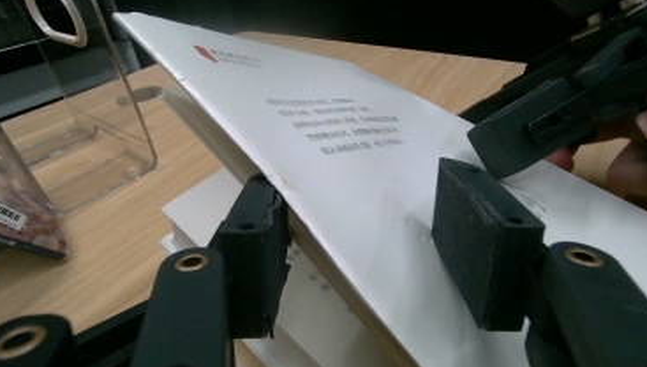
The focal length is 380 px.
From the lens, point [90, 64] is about 28.7 cm away.
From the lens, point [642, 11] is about 15.4 cm away.
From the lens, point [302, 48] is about 53.4 cm away.
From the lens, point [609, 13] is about 19.0 cm away.
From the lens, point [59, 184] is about 30.1 cm away.
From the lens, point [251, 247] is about 6.9 cm away.
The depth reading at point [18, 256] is 23.9 cm.
